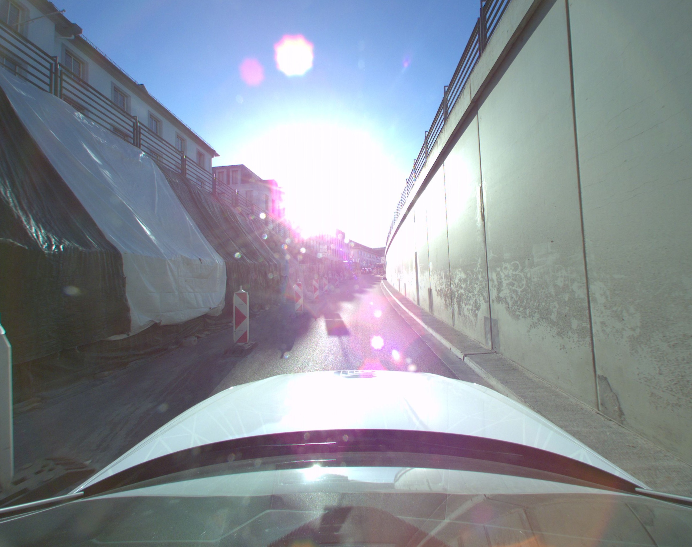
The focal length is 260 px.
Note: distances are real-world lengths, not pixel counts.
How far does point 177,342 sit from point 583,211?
7.09 metres

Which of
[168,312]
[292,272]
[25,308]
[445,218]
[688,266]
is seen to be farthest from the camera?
[292,272]

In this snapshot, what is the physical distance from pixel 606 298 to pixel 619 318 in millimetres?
200

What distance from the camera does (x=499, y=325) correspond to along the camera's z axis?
4.30m

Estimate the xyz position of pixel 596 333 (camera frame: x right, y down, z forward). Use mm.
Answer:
(2411, 601, 2543)

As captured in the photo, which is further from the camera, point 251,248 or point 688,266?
point 251,248

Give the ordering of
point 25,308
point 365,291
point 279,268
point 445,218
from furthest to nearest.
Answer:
point 365,291 > point 279,268 > point 445,218 > point 25,308

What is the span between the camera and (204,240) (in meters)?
7.58

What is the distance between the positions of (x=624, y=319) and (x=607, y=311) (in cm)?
15

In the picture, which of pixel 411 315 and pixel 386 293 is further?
pixel 386 293

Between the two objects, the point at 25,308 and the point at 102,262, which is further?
the point at 102,262

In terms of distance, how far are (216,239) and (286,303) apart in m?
5.02

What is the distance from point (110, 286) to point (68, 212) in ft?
4.27

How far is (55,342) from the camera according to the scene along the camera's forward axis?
10.9ft

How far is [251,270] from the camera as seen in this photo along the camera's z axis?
9.57 meters

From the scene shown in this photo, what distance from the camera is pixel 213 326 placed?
711 cm

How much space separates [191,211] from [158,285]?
163 inches

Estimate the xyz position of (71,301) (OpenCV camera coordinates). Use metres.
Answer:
(-3.79, 0.39, 3.51)

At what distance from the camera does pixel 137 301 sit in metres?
4.61

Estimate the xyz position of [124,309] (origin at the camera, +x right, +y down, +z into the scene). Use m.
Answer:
(-3.67, 0.60, 4.19)

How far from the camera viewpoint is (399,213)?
1401 centimetres

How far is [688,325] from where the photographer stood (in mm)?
1822

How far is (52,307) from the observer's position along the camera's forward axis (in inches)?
128
